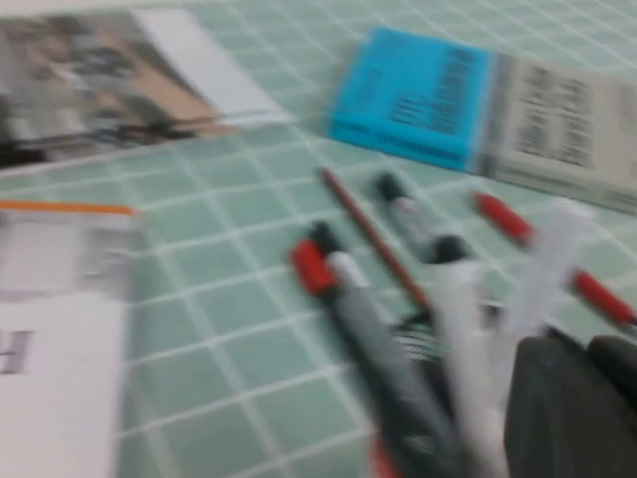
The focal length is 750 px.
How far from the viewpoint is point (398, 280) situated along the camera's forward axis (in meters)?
0.457

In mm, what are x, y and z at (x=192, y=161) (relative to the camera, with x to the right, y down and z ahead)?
(-89, -55, 530)

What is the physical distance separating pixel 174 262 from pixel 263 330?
0.074 metres

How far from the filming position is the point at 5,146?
19.20 inches

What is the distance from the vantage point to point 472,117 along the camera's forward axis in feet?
1.926

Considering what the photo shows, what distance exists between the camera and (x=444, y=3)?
83.1cm

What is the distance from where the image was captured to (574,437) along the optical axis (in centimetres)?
8.3

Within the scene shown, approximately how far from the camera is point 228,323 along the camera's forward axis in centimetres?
41.1

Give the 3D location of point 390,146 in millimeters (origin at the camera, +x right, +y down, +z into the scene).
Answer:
(54, -70, 568)

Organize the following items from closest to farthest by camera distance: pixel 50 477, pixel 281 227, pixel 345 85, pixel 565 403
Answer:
pixel 565 403, pixel 50 477, pixel 281 227, pixel 345 85

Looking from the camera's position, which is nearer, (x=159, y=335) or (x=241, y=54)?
(x=159, y=335)

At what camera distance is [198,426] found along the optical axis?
355 mm

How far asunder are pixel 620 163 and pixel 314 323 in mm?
279

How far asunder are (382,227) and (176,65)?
0.241 m

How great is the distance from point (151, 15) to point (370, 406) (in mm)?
463

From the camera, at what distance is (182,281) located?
432 millimetres

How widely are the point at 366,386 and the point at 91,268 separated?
16.0 centimetres

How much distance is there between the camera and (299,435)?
1.180 ft

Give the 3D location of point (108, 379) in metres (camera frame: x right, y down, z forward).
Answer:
(-0.097, 0.065, 0.348)

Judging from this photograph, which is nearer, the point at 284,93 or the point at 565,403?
the point at 565,403

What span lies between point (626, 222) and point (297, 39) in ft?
1.128

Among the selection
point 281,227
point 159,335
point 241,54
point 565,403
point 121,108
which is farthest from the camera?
point 241,54

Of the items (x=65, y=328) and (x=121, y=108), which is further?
(x=121, y=108)
